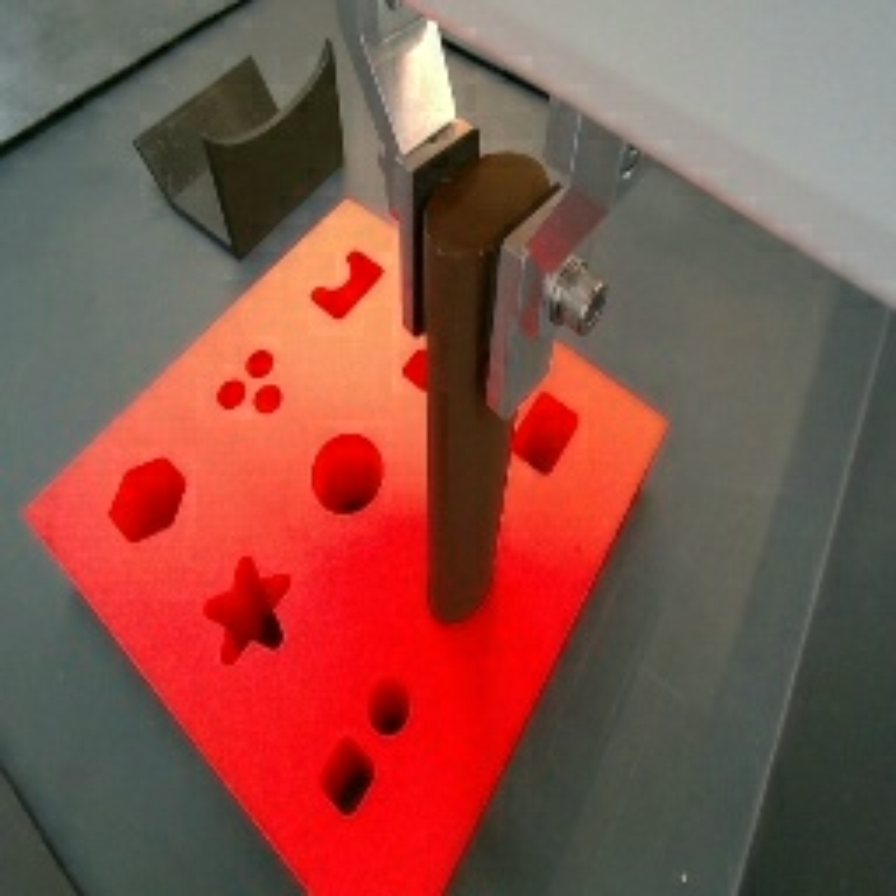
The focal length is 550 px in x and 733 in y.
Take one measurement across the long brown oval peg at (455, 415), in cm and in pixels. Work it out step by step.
Real span ≈ 13.8 cm
Edges: (428, 597), (496, 154)
Apparent span = √((496 - 428)² + (597 - 154)²) = 448 px
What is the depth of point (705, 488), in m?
0.328
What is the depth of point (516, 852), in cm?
24.4
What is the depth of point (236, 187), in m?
0.380
